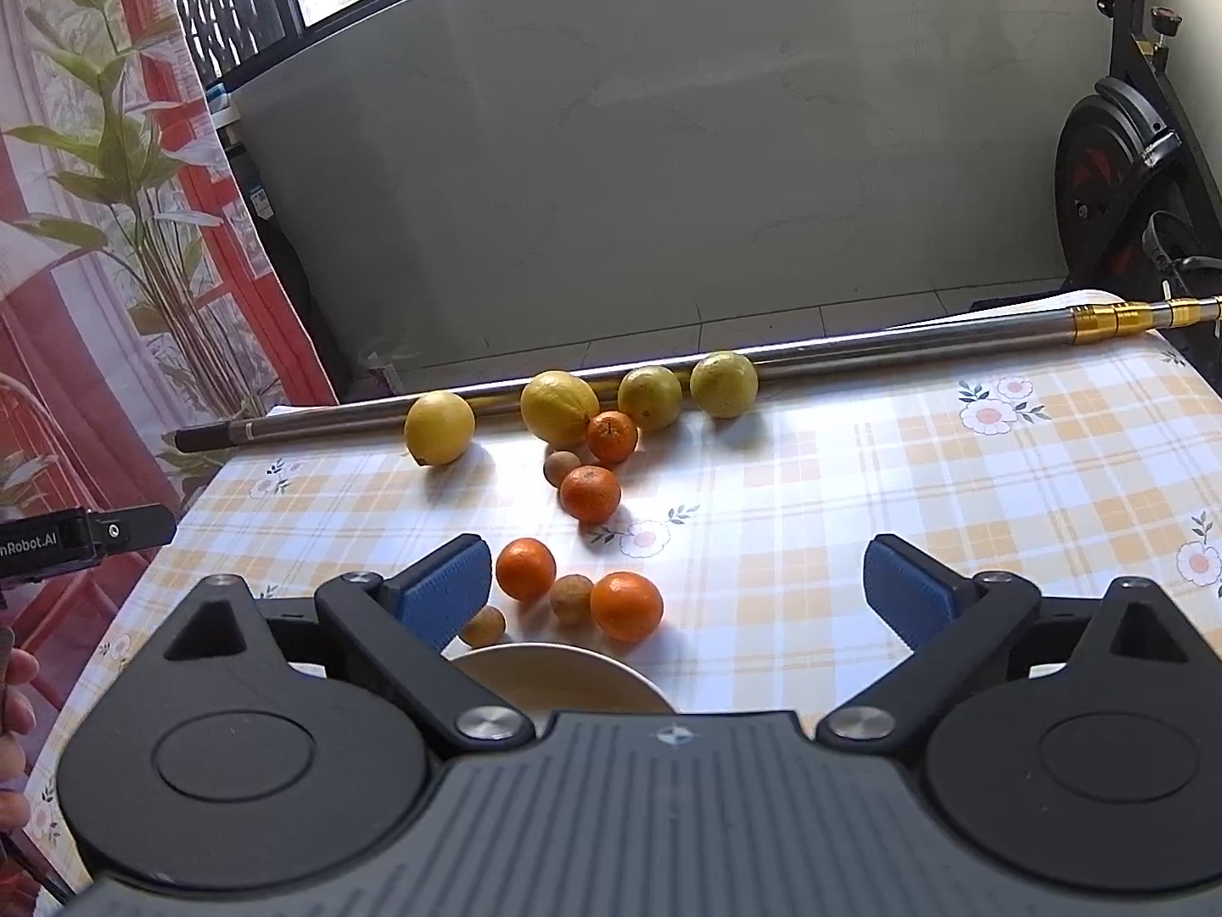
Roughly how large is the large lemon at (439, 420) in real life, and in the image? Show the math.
Real size ≈ 5.8 cm
Edges: (439, 391), (439, 465)
Apparent size = 465 − 391 = 74 px
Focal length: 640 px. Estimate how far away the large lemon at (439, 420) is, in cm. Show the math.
Depth = focal length × real size / apparent size = 640 × 5.8 / 74 = 50.2 cm
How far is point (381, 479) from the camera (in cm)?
48.8
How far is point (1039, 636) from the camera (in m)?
0.08
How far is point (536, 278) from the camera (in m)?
1.56
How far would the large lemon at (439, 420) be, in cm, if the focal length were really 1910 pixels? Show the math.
Depth = focal length × real size / apparent size = 1910 × 5.8 / 74 = 149.7 cm
